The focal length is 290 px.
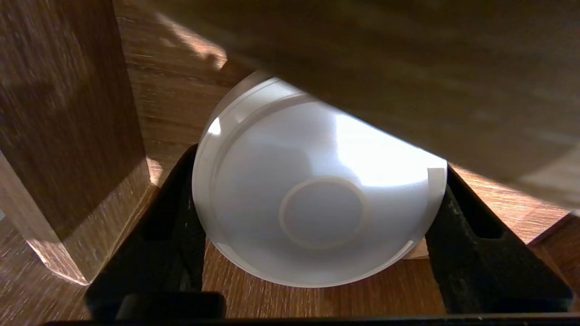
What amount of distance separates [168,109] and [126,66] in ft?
0.085

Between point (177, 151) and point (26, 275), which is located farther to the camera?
point (177, 151)

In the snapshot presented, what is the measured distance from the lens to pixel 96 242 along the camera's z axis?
134mm

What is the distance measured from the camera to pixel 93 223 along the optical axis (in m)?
0.130

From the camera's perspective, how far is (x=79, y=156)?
0.371 feet

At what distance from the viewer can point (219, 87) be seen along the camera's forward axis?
13.6 cm

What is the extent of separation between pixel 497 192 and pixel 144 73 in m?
0.202

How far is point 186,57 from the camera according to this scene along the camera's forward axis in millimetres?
128

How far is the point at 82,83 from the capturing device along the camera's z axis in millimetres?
106

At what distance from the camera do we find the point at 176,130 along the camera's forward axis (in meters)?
0.154

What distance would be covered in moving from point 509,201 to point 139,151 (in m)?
0.216

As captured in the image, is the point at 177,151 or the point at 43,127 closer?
the point at 43,127

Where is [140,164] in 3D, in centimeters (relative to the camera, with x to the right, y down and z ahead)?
(-8.4, 0.0, 16.3)

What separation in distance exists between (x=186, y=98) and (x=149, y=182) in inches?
2.62

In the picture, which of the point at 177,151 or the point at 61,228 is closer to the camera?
the point at 61,228

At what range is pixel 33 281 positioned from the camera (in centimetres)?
11.7

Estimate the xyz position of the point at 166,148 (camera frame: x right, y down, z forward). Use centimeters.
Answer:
(-7.0, -0.9, 16.2)

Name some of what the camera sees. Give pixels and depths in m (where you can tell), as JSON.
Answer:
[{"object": "wooden drawer wall", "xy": [68, 135], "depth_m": 0.105}, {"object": "white bowl-shaped dish", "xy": [316, 194]}]
